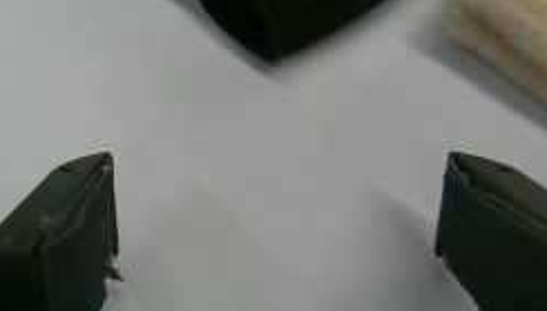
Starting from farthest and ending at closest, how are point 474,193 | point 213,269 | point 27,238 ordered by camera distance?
point 213,269, point 474,193, point 27,238

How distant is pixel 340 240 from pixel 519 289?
44mm

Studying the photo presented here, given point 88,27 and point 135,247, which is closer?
point 135,247

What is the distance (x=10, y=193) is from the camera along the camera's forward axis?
114mm

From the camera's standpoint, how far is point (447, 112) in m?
0.130

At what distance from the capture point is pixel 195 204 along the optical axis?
0.376 ft

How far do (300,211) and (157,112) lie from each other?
0.046m

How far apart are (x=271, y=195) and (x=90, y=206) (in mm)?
49

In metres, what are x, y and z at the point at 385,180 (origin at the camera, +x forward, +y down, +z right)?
(0.120, 0.006, 0.027)

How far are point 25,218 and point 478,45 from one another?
4.57 inches

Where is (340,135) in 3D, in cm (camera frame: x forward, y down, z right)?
(12.5, -0.5, 1.7)

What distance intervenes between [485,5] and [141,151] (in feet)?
0.303

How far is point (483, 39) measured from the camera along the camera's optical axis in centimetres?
12.9

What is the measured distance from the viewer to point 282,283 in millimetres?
107

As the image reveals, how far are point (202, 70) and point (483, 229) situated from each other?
0.274 ft

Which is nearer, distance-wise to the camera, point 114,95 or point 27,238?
point 27,238

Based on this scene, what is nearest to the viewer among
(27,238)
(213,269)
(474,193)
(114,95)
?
(27,238)

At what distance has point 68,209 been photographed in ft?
0.230

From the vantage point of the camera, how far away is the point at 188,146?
0.122 meters

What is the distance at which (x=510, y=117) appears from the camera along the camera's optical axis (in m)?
0.130

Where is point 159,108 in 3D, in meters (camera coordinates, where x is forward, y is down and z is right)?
(0.127, -0.012, -0.030)

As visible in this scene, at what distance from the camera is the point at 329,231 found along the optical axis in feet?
0.370

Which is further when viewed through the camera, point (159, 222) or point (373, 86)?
point (373, 86)
